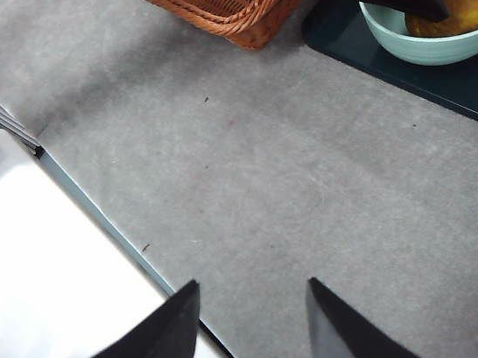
The TCP must translate sideways to align with the teal bowl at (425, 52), by 124 mm right.
Looking down the gripper's axis, the fingertips are behind the teal bowl by 198 mm.
Aiming the tool tip at the brown wicker basket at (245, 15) without moving forward requires 5 mm left and 95 mm up.
Ignoring sideways offset, the brown wicker basket is ahead of the fingertips along the approach axis by 267 mm.
